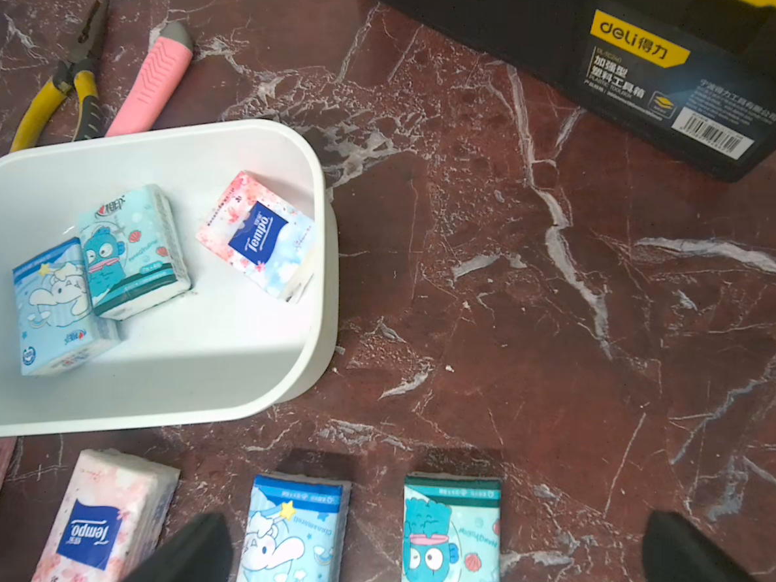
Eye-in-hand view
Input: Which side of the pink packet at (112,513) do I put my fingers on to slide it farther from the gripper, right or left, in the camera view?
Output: right
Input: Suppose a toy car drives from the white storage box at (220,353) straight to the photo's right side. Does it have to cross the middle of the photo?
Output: yes
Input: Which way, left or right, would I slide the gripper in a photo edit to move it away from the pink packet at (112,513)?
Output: right
